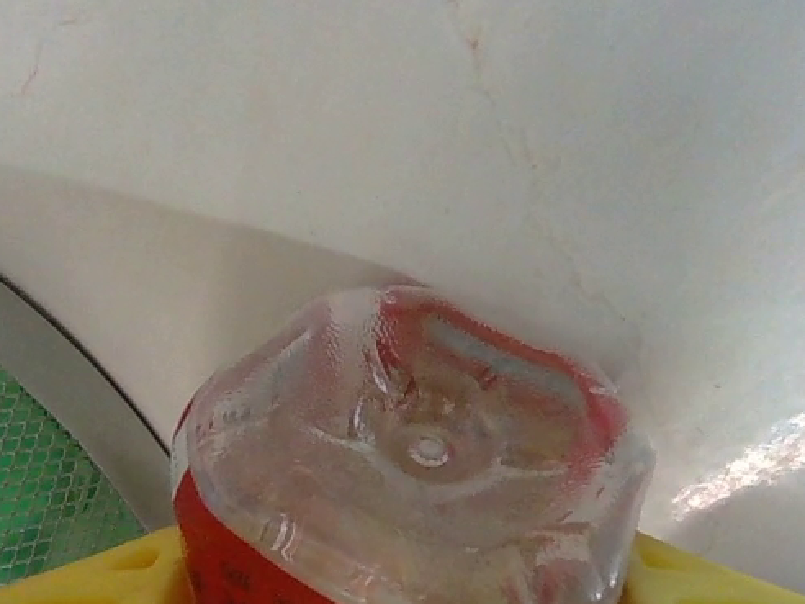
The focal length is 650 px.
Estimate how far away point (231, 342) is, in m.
0.135
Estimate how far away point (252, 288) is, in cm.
12.6
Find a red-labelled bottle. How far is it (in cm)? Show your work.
Position in the image: (409, 498)
Edges: (174, 506), (640, 506)
Apparent span = 640 - 174 = 466 px
True span ≈ 5.4 cm
Depth = focal length * true span / apparent span = 650 * 5.4 / 466 = 7.5 cm
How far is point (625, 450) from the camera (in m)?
0.077
